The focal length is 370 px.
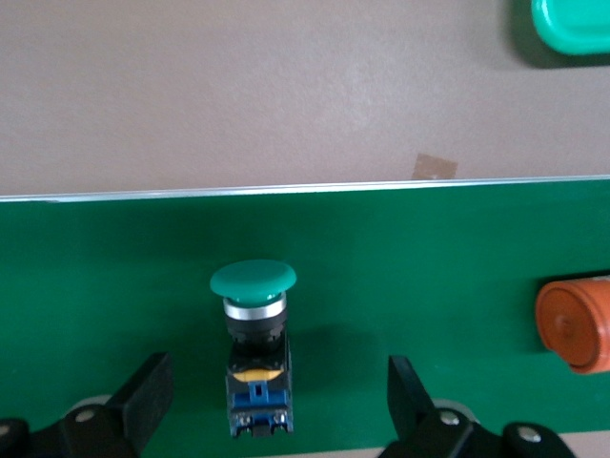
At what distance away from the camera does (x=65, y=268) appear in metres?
0.18

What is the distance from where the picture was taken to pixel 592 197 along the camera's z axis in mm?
189

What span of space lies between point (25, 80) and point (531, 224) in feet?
1.00

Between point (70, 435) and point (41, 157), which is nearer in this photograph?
point (70, 435)

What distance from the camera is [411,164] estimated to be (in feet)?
0.82

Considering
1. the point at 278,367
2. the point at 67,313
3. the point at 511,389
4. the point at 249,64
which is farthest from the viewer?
the point at 249,64

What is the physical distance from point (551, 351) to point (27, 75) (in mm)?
350

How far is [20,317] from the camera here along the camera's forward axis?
18.4 centimetres

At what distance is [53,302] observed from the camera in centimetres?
18.4

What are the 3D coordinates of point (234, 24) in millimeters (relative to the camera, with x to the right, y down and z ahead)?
(-45, -128, 228)

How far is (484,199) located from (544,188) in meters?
0.03

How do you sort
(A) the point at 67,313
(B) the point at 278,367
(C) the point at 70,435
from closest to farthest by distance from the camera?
(C) the point at 70,435 < (B) the point at 278,367 < (A) the point at 67,313

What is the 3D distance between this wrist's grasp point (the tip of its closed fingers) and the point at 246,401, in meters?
0.03

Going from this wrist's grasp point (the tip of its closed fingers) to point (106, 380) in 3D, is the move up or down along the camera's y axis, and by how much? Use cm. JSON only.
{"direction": "down", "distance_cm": 1.9}

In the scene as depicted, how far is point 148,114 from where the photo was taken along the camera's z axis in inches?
9.24

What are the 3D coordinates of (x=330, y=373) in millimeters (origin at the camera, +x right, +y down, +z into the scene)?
(12, 77, 198)

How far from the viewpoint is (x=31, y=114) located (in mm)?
230

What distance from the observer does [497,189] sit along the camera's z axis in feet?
0.61

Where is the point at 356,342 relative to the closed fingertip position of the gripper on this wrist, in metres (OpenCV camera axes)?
(0.037, -0.001, 0.031)

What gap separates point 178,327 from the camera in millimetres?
189

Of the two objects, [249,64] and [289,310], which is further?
[249,64]

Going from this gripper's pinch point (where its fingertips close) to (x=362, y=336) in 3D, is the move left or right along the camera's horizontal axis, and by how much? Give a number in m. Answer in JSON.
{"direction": "right", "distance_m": 0.040}

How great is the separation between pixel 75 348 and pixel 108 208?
7.6 cm

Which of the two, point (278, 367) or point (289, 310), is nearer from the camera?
point (278, 367)

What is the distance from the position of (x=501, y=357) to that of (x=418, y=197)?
10.3 centimetres

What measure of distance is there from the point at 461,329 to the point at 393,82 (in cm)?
15.8

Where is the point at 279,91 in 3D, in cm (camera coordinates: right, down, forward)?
(-1.8, -9.0, 23.7)
